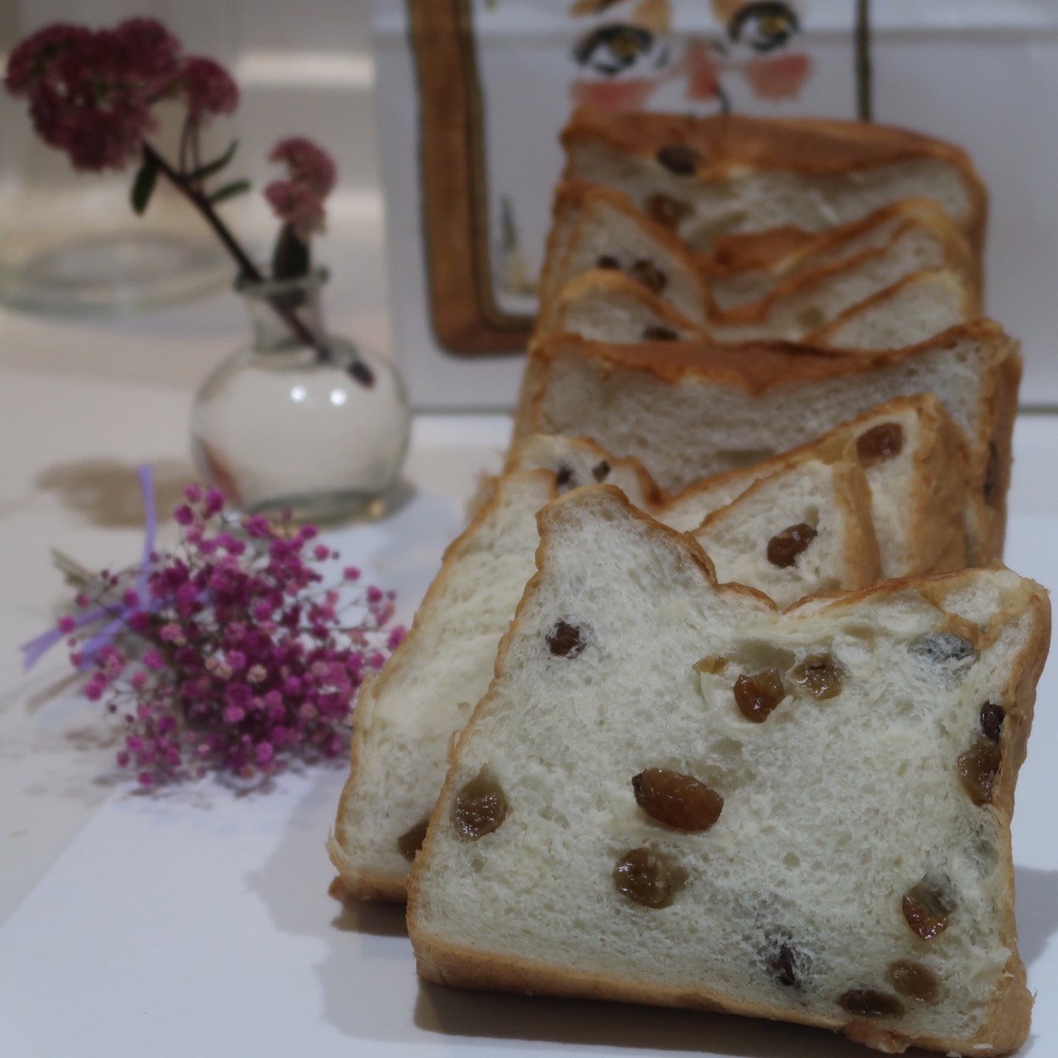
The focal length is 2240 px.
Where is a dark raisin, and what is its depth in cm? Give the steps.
Position in the image: (676, 799)
Edge pixels: (632, 781), (720, 815)
Apparent size = √((720 - 632)² + (815 - 781)²) = 94 px
Actual size ≈ 1.7 cm
Distance = focal length · actual size / apparent size = 2240 · 1.7 / 94 = 40.5 cm
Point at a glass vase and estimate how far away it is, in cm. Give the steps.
Position in the image: (299, 414)
Edge pixels: (257, 285), (336, 520)
Apparent size = √((336 - 257)² + (520 - 285)²) = 248 px
Actual size ≈ 6.7 cm
Distance = focal length · actual size / apparent size = 2240 · 6.7 / 248 = 60.5 cm
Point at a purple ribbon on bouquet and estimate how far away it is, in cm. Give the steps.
Position in the image: (112, 609)
Edge pixels: (28, 670), (153, 474)
Apparent size = √((153 - 28)² + (670 - 474)²) = 232 px
Actual size ≈ 5.4 cm
Distance = focal length · actual size / apparent size = 2240 · 5.4 / 232 = 52.1 cm
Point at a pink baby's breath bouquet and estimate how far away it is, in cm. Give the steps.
Position in the image: (226, 645)
Edge pixels: (26, 661), (401, 632)
Apparent size = √((401 - 26)² + (661 - 632)²) = 376 px
Actual size ≈ 8.2 cm
Distance = focal length · actual size / apparent size = 2240 · 8.2 / 376 = 48.9 cm
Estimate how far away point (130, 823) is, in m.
0.46
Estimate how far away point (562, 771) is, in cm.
40.1
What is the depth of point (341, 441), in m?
0.60
